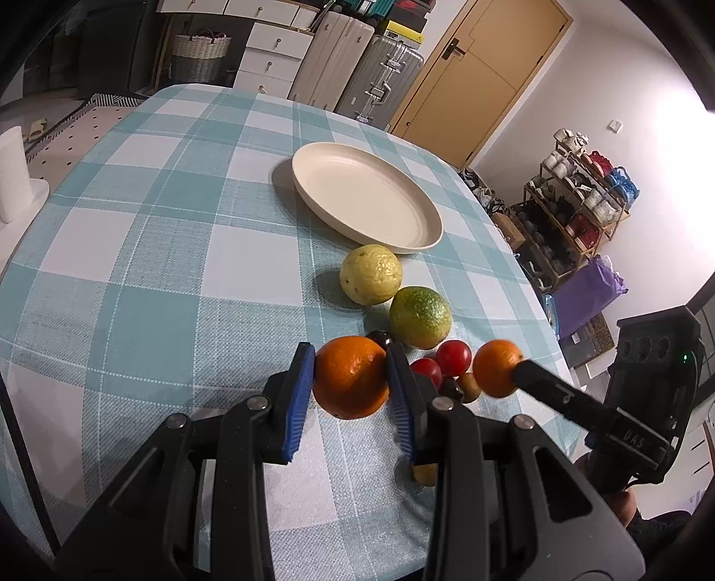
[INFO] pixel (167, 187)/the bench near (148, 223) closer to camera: the bench near (148, 223)
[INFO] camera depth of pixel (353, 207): 38.3cm
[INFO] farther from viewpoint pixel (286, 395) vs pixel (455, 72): pixel (455, 72)
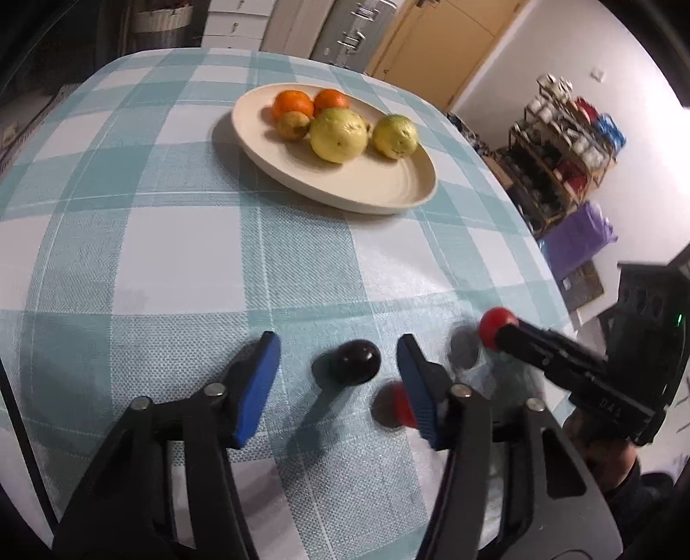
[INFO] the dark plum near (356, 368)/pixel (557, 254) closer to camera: the dark plum near (356, 368)
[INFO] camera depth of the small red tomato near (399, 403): 15.6cm
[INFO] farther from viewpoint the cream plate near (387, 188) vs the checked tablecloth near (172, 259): the cream plate
